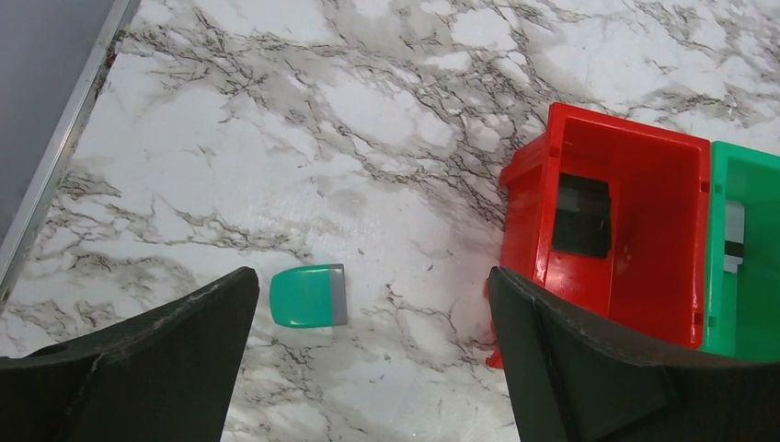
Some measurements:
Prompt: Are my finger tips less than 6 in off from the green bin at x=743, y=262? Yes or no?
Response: no

